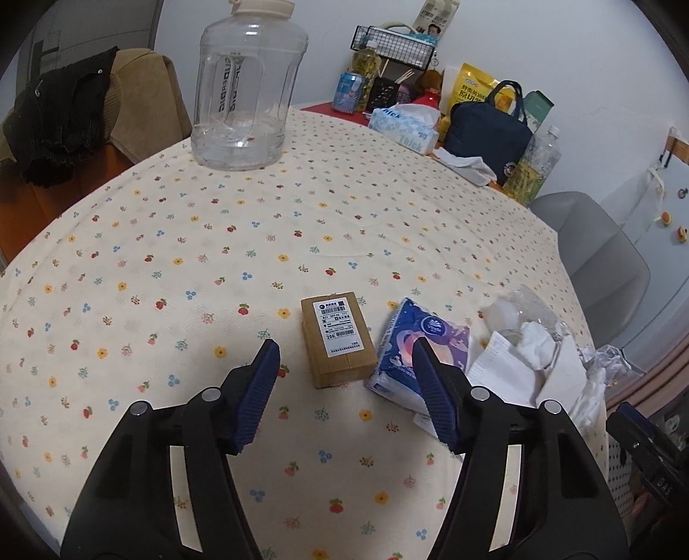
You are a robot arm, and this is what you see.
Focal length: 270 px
What's the distance from my viewpoint to the small cardboard box at (338, 338)?
approx. 133 millimetres
What's the range from the camera to the flowered tablecloth at (172, 259)?
approx. 165 millimetres
What's the distance to the blue tissue pack at (441, 333) from the camera position?
approx. 165 millimetres
Which object has the greater depth, the spot at pixel (485, 165) or the spot at pixel (339, 186)?
the spot at pixel (485, 165)
